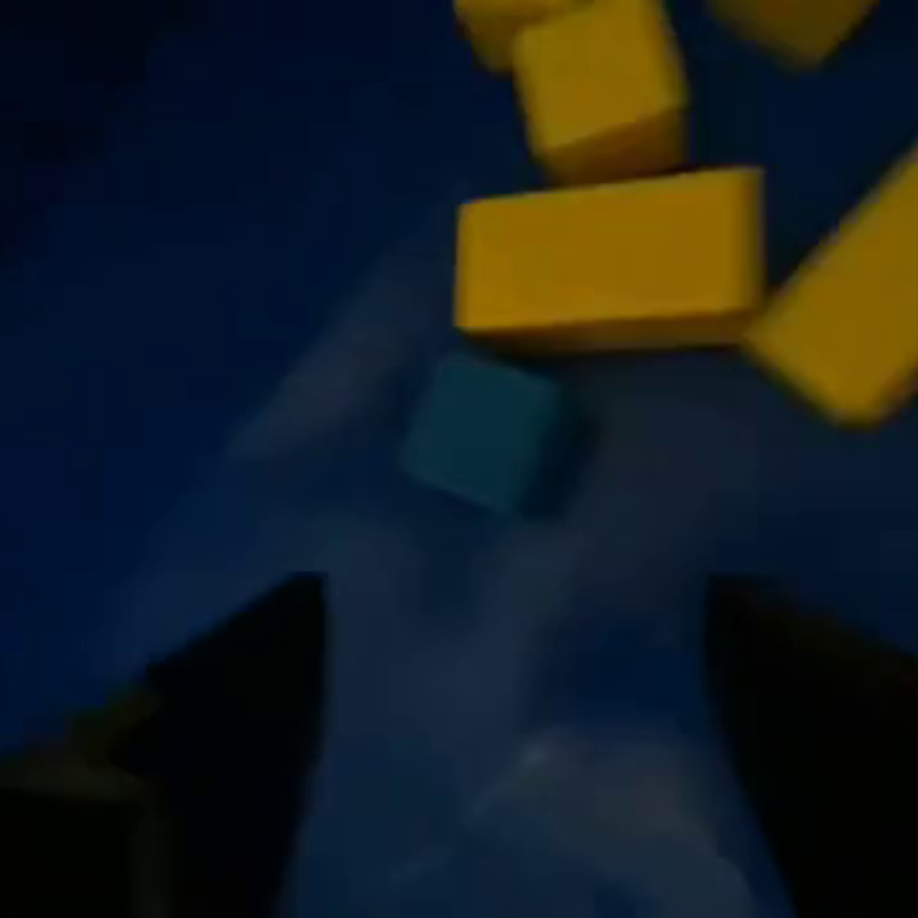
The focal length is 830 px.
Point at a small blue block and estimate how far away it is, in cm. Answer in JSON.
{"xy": [495, 422], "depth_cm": 18.3}
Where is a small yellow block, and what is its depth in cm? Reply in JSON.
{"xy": [597, 59], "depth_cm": 18.0}
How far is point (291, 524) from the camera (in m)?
0.215
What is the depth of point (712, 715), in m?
0.176
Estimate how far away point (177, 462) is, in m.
0.228
